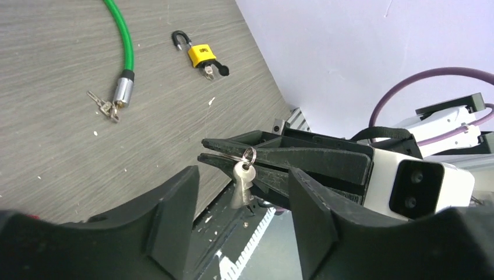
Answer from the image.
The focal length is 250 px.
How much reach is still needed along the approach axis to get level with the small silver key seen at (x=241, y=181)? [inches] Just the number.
0.5
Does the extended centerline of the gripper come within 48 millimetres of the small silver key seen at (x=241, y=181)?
yes
